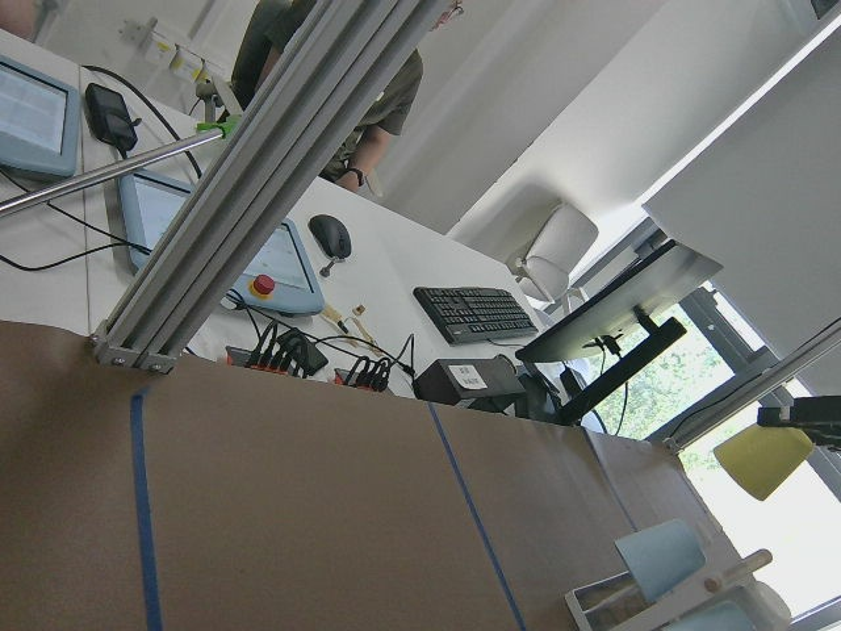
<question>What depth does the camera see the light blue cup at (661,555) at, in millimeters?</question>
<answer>692mm</answer>
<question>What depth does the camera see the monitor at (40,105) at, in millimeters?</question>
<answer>814mm</answer>
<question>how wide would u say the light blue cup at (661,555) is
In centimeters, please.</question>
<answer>8.5cm</answer>
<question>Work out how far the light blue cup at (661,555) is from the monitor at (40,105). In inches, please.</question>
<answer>38.0in</answer>
